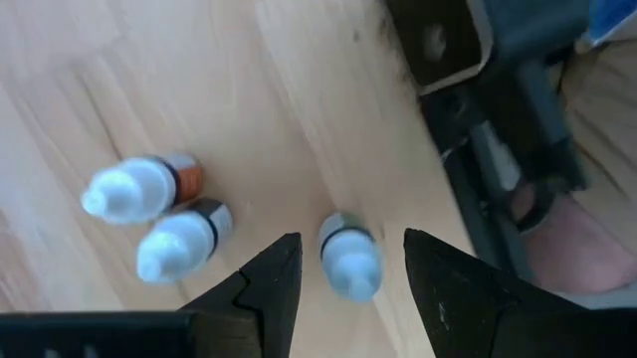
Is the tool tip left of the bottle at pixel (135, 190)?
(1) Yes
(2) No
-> 2
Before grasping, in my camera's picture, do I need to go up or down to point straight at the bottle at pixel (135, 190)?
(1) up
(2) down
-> 1
